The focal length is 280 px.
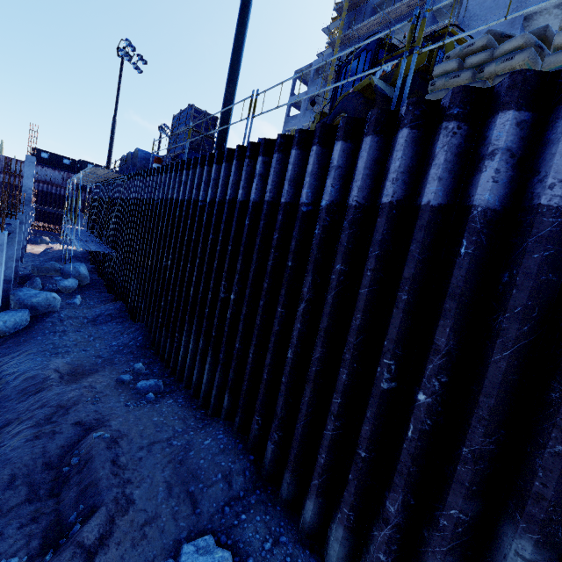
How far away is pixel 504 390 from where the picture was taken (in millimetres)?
2490

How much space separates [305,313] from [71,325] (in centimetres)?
1064

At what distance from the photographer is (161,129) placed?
39375mm

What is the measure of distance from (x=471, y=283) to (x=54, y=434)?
746 centimetres

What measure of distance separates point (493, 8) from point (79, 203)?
35.3 m

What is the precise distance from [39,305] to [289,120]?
4171 centimetres

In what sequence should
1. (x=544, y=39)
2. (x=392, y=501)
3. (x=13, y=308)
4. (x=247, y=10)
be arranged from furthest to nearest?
(x=13, y=308)
(x=247, y=10)
(x=544, y=39)
(x=392, y=501)

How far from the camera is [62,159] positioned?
154 feet

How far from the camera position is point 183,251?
814cm

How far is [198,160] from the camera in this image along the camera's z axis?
25.7 feet

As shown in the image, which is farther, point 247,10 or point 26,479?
point 247,10

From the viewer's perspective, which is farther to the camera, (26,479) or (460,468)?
(26,479)

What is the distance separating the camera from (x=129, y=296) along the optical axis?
12.5m

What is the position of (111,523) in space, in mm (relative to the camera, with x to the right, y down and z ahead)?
(-2257, 3242, 3752)

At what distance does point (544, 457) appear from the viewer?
2.24 metres

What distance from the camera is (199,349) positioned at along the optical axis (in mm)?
6848

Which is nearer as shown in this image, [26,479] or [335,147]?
[335,147]

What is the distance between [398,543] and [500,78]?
574cm

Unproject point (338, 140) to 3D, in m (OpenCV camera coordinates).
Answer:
(0.84, -2.06, 4.11)

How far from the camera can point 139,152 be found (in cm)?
1538

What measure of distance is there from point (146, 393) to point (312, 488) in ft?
16.0

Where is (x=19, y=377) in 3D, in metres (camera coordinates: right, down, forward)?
(-6.86, 2.52, 7.38)

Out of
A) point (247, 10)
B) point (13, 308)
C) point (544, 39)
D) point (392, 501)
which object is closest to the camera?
point (392, 501)
